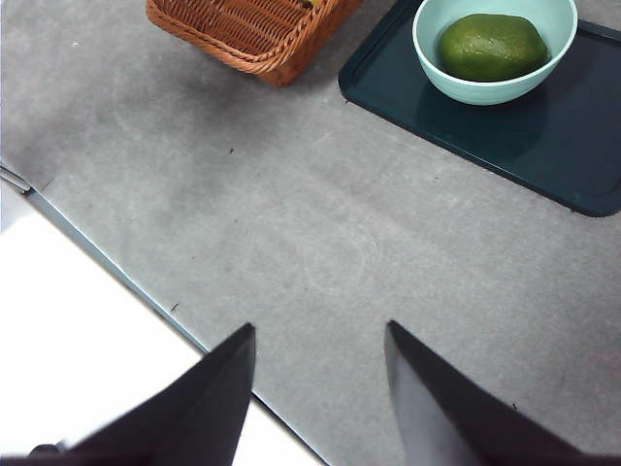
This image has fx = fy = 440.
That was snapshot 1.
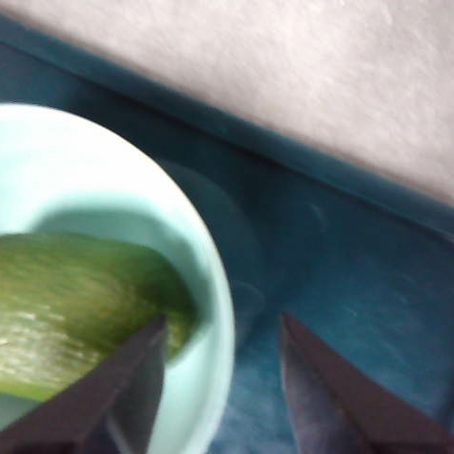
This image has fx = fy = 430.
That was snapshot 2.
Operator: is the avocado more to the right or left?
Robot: Left
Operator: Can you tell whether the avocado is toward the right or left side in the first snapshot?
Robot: Right
